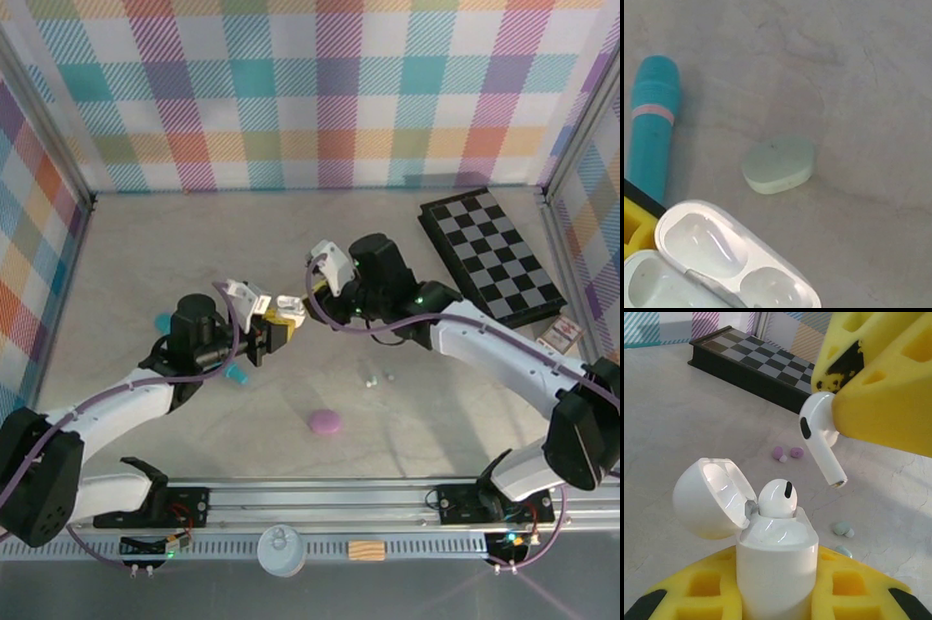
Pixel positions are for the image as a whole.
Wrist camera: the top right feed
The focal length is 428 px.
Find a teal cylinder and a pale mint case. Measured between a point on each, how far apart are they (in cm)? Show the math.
Teal cylinder: at (652, 119), depth ≈ 36.8 cm
Pale mint case: at (779, 164), depth ≈ 33.7 cm
Difference in the image plane ≈ 11.6 cm
Depth difference = 36.8 - 33.7 = 3.1 cm
Total distance = sqrt(difference in the image plane^2 + depth difference^2) = sqrt(11.6^2 + 3.1^2) = 12.0 cm
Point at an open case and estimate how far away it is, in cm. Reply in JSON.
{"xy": [703, 281], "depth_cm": 13.1}
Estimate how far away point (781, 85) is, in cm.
41.1
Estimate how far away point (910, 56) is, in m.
0.402
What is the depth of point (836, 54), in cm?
41.9
